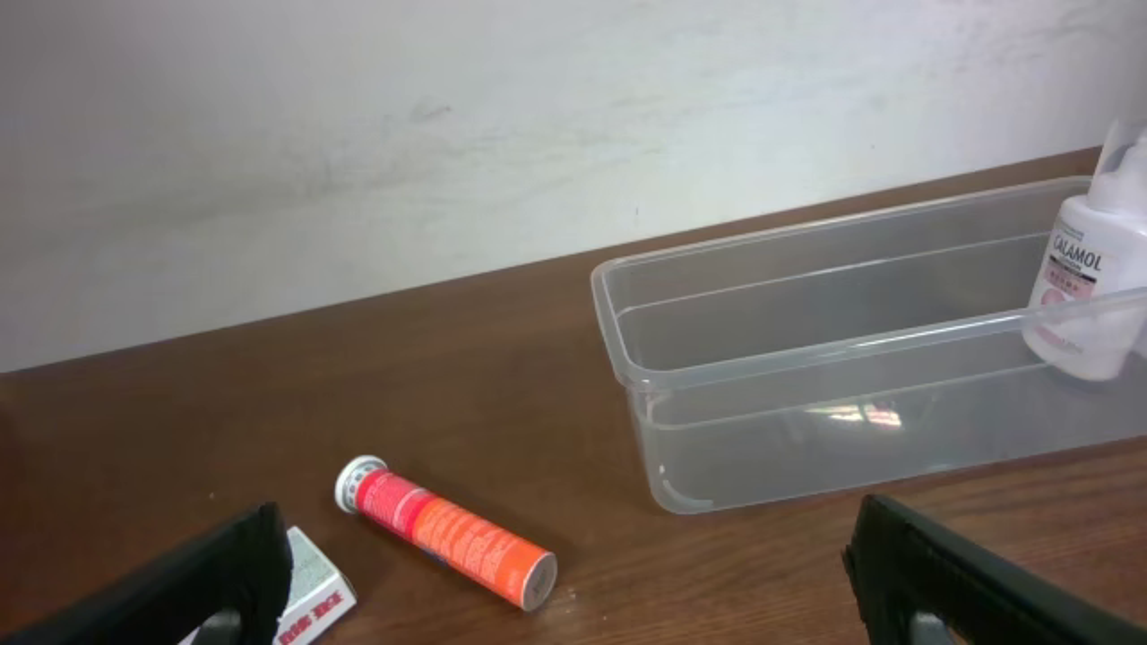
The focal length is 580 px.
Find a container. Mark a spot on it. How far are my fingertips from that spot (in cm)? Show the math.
Where the fingertips would meet: at (570, 529), depth ≈ 9.5 cm
Container: at (827, 364), depth ≈ 25.2 cm
Forward = object depth − fingertip depth = 25.2 − 9.5 = 15.7 cm
Right of the fingertips ≈ 11.0 cm
Down from the fingertips ≈ -1.6 cm
Distance = √(forward² + right² + down²) = √(15.7² + 11.0² + (-1.6)²) = 19.2 cm
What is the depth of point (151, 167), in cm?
53.7
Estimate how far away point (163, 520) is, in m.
0.36
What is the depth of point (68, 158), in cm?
52.5
